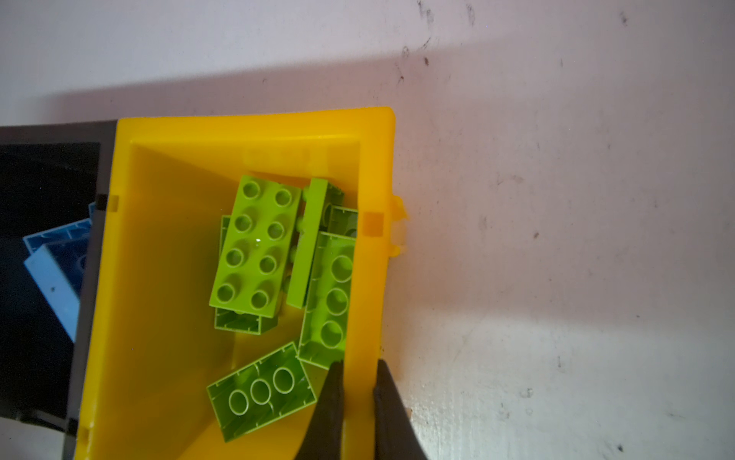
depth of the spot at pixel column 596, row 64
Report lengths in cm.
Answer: Approx. 13.1 centimeters
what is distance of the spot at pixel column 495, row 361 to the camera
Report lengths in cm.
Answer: Approx. 13.3 centimeters
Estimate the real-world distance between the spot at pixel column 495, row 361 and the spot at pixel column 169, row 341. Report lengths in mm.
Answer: Approx. 172 millimeters
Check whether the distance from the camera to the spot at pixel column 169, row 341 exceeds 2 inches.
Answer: Yes
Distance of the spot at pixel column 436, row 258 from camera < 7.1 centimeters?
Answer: No
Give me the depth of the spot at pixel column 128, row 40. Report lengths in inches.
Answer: Approx. 9.0 inches
